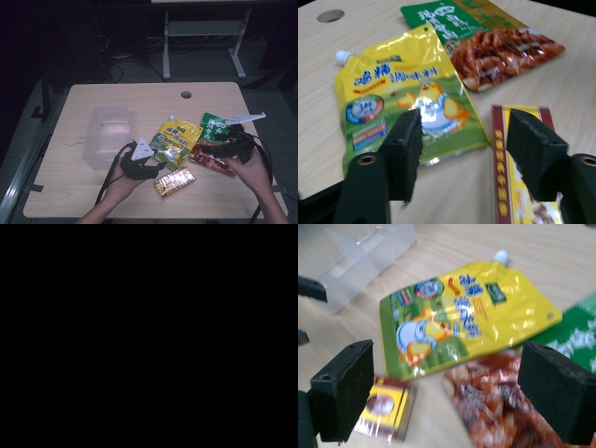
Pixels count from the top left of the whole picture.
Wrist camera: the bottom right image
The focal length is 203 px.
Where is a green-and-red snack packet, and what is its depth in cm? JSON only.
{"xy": [494, 406], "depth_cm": 19.2}
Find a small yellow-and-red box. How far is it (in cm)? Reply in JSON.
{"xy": [385, 408], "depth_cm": 20.6}
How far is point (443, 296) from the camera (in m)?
0.268
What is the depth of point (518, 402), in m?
0.188
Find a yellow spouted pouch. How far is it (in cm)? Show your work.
Pixel: (462, 312)
Edge pixels: (383, 340), (536, 289)
Size in the image = √((536 − 383)² + (340 − 289)²) = 161 px
Real size ≈ 20.0 cm
Depth = focal length × real size / size in the image = 203 × 20.0 / 161 = 25.2 cm
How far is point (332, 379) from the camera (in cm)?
6.3
